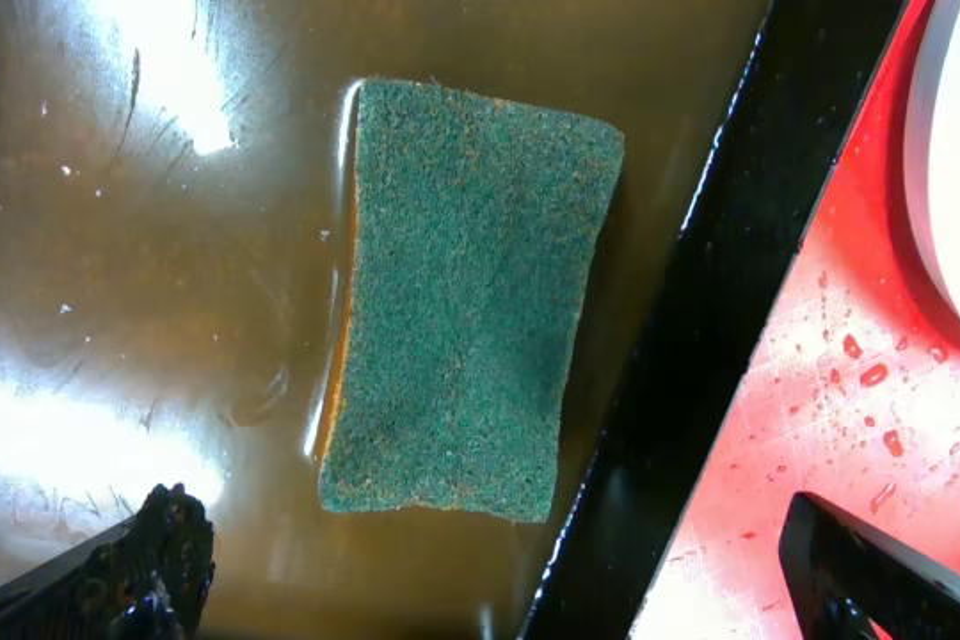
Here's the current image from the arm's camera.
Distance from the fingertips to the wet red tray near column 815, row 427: 12.7 cm.
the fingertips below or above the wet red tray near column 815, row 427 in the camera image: Below.
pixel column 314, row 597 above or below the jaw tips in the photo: Below.
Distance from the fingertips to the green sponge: 6.1 cm.
